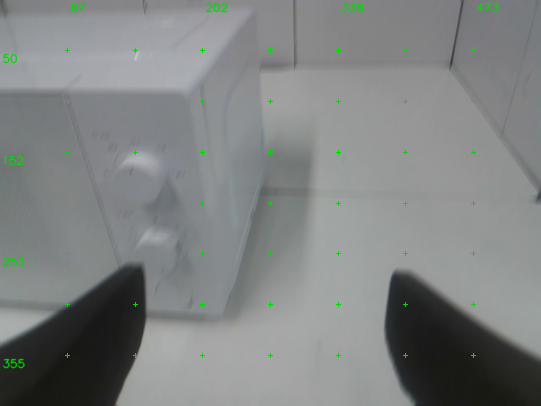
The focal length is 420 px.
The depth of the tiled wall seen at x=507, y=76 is 0.705m.
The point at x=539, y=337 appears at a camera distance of 0.390m.
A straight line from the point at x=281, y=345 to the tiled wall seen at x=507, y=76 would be 0.589m long.
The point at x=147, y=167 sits 0.319m from the camera.
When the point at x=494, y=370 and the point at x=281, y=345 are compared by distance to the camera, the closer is the point at x=494, y=370.
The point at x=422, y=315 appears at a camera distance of 0.100m.
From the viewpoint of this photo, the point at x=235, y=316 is 0.436m away.
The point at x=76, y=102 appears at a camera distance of 0.308m.
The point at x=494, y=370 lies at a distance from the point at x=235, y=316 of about 0.384m.
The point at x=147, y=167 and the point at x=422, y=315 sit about 0.257m from each other.
